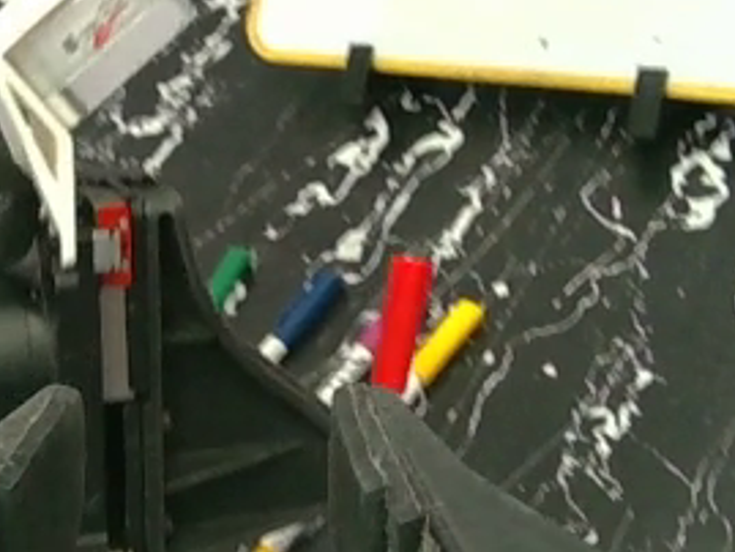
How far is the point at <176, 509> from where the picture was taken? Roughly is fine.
28 cm
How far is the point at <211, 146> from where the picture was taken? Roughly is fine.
60 cm
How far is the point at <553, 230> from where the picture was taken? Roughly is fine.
50 cm
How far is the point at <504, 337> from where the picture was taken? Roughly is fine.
47 cm
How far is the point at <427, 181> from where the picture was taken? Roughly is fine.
54 cm
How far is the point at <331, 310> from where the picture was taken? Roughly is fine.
50 cm
